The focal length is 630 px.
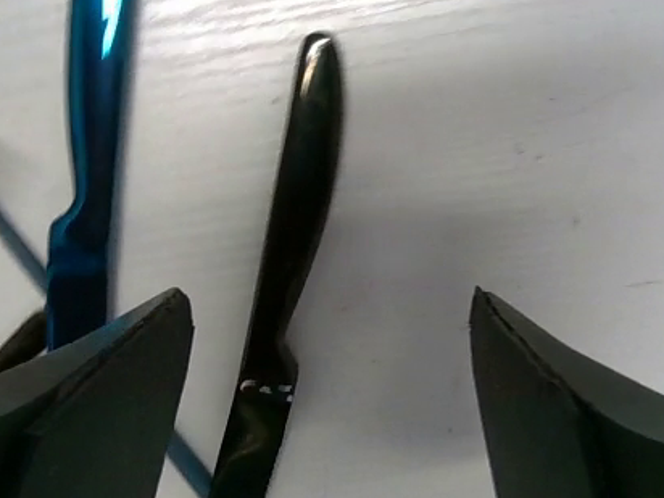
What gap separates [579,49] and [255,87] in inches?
3.69

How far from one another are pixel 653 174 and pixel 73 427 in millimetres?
171

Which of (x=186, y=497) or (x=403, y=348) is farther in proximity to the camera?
(x=186, y=497)

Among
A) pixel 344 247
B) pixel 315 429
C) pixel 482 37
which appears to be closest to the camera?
pixel 482 37

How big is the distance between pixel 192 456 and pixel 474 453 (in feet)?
0.321

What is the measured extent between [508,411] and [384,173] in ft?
0.312

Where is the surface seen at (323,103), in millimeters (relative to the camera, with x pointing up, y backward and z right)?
(41, -180, -2)

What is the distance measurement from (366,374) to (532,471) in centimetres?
11.5

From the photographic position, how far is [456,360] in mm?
207

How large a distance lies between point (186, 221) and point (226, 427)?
73 mm

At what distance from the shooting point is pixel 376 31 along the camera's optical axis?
17.7 centimetres

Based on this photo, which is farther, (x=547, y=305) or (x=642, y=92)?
(x=547, y=305)

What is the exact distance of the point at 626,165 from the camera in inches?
7.28

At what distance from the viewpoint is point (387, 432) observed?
0.216m

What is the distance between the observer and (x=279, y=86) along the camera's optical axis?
183mm

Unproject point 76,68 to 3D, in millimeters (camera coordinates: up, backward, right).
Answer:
(51, -180, -72)

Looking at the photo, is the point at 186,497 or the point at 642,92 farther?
the point at 186,497

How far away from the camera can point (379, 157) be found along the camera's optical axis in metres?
0.188

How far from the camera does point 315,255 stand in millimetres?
196

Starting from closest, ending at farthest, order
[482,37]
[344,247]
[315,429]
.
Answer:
[482,37] < [344,247] < [315,429]

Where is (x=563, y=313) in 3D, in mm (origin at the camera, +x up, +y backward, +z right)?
(-21, -200, 74)

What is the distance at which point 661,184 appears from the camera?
0.186 metres

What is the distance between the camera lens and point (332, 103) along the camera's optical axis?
180 mm
